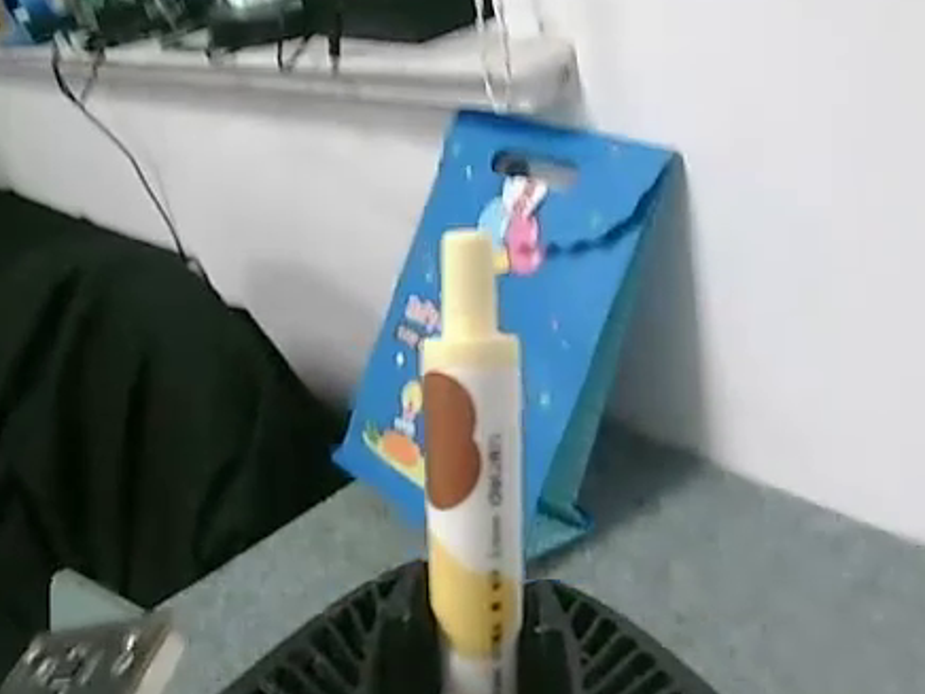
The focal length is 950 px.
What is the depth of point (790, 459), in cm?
58.0
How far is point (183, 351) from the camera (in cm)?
77.3
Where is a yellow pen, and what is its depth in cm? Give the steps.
Position in the image: (467, 561)
Edge pixels: (429, 576), (523, 573)
Apparent span = √((523 − 429)² + (576 − 573)²) = 94 px
True span ≈ 1.2 cm
Depth = focal length × true span / apparent span = 950 × 1.2 / 94 = 12.1 cm
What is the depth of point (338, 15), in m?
0.71
